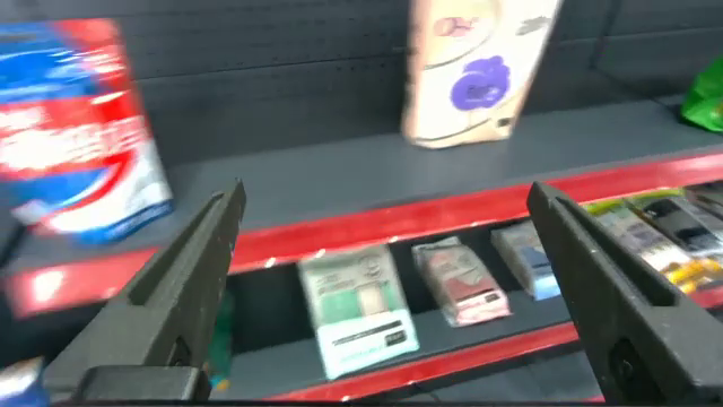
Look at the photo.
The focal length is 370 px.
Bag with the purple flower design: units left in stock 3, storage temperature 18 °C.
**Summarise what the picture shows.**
A two-finger gripper faces dark store shelves with red edges, holding various colourful bags and packets.

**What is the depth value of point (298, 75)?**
Its depth is about 620 mm.

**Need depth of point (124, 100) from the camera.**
About 344 mm from the camera.

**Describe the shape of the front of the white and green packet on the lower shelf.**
It is roughly rectangular.

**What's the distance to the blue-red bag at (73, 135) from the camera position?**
348 mm from the camera.

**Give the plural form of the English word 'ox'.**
The plural of 'ox' is 'oxen'.

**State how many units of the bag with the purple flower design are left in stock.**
There are 3 units left in stock.

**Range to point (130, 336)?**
The camera is 72 mm from point (130, 336).

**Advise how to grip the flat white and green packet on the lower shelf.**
Gently, by its side edges.

